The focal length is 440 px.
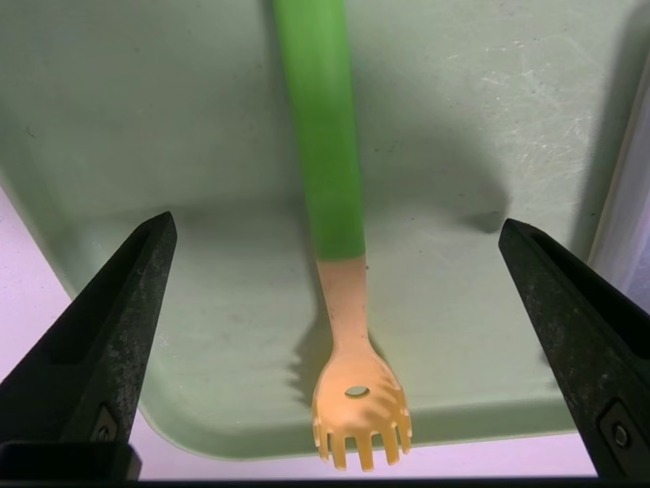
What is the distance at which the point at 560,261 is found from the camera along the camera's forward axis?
0.339 feet

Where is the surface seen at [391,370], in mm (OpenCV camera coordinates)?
(23, 45, 155)

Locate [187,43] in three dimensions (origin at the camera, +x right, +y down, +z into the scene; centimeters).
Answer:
(-3.2, -4.6, 9.9)

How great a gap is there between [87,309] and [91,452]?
0.033m

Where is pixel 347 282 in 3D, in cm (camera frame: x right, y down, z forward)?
(0.6, 1.1, 12.4)

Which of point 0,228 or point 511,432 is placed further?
point 511,432

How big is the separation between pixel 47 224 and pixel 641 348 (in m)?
0.145

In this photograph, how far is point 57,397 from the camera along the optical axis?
0.216 ft

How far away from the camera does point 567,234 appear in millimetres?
135

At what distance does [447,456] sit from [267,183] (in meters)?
0.163

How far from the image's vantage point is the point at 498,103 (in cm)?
11.1

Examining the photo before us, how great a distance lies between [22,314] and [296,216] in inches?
4.09

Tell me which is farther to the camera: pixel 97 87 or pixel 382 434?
pixel 382 434

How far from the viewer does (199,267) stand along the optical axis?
0.135 m

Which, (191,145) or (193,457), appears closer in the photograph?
(191,145)

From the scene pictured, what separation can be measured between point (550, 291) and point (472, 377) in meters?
0.084

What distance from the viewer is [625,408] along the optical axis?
77mm

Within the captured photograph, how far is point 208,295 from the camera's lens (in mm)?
142

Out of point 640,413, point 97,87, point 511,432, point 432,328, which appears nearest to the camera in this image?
point 640,413

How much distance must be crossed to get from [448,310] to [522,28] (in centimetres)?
8.7

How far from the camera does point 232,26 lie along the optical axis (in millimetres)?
97

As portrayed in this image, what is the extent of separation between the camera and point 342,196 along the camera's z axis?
0.110 meters

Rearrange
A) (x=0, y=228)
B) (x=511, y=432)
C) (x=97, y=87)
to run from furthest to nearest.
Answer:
(x=511, y=432), (x=0, y=228), (x=97, y=87)
